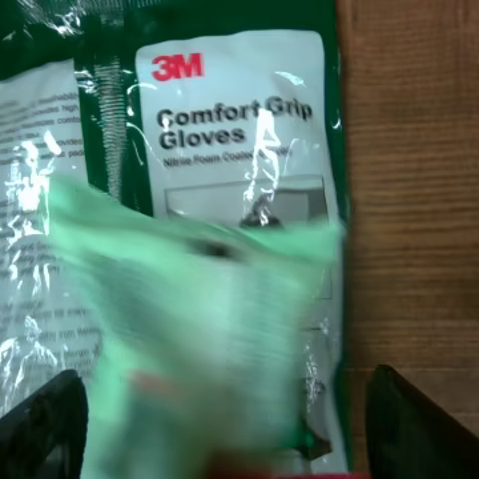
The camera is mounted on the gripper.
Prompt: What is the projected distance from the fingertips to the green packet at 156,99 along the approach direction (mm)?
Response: Estimated 83 mm.

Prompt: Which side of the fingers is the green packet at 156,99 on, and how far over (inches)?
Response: Approximately 0.9 in to the left.

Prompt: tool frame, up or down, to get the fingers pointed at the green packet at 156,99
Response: Move the gripper up.

